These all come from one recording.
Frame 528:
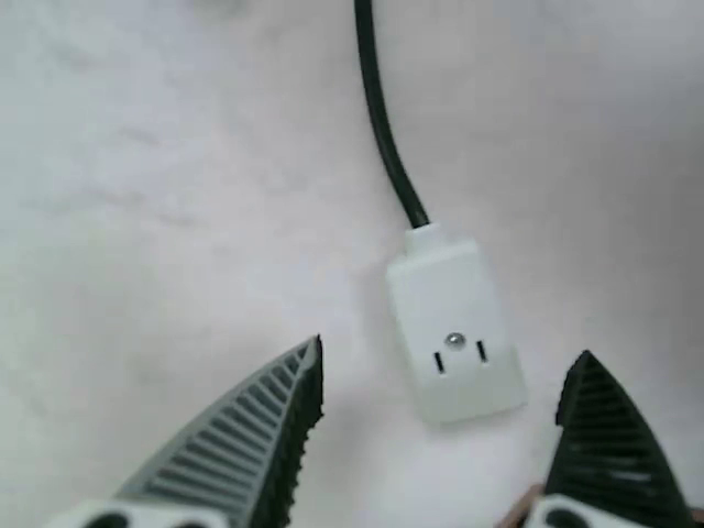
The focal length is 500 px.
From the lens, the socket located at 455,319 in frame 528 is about 0.15 metres away.
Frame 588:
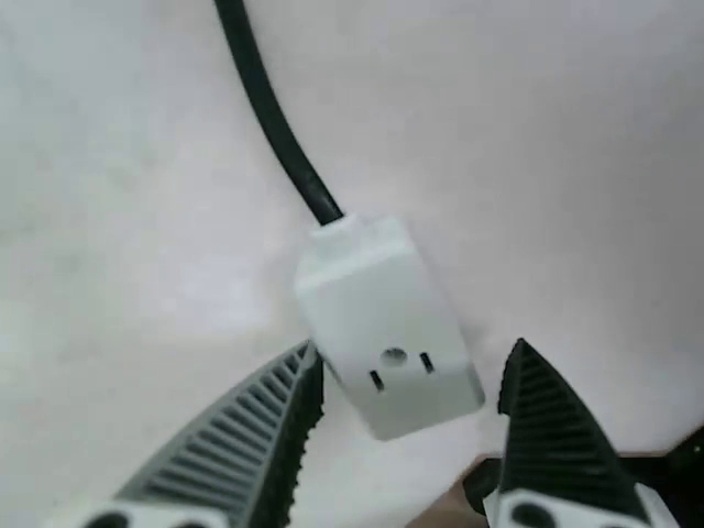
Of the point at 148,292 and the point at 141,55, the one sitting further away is the point at 148,292.
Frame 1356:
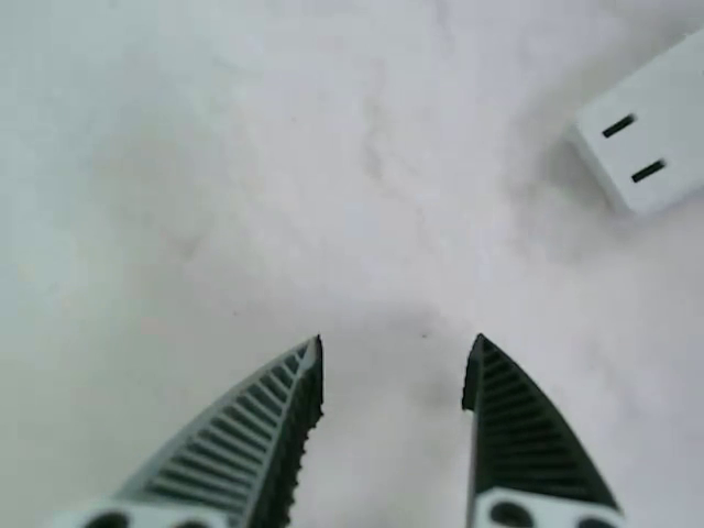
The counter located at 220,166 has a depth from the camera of 0.16 metres.
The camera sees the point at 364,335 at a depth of 0.15 metres.
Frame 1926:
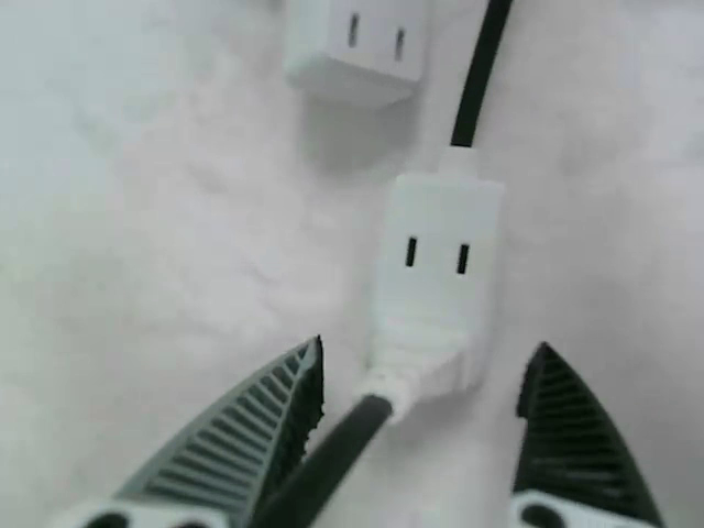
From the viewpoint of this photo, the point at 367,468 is 0.14 metres away.
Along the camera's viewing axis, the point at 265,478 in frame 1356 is 0.08 metres out.
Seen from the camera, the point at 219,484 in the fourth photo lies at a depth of 0.08 metres.
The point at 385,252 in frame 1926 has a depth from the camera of 0.12 metres.
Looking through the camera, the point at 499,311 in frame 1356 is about 0.14 metres away.
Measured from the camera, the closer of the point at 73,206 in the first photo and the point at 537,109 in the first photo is the point at 537,109 in the first photo.
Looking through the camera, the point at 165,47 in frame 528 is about 0.15 metres away.
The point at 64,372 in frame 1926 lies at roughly 0.16 metres from the camera.
